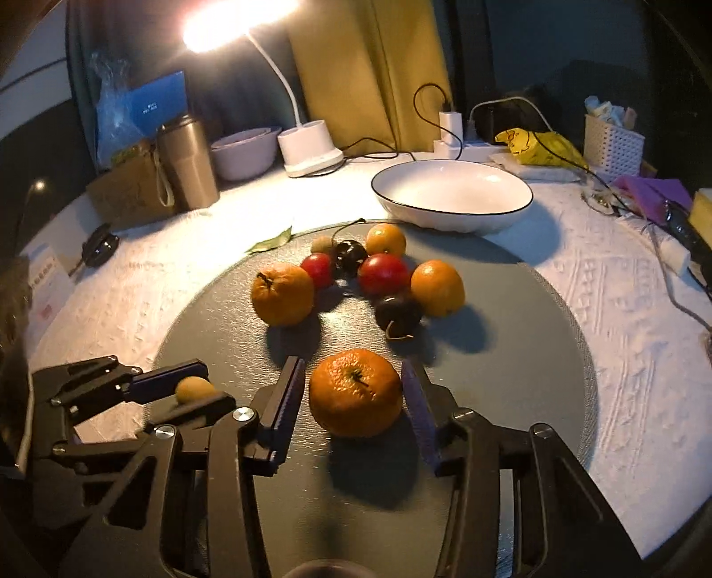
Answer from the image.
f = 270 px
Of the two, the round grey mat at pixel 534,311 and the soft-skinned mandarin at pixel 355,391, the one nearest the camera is the soft-skinned mandarin.
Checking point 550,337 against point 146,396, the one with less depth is point 146,396.
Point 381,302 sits 0.16 metres from the camera.
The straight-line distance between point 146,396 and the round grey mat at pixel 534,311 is 0.26 metres.
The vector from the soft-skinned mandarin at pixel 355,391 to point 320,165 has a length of 0.41 metres.
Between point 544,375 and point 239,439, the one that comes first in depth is point 239,439.
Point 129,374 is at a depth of 0.12 metres.
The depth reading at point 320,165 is 0.42 metres.
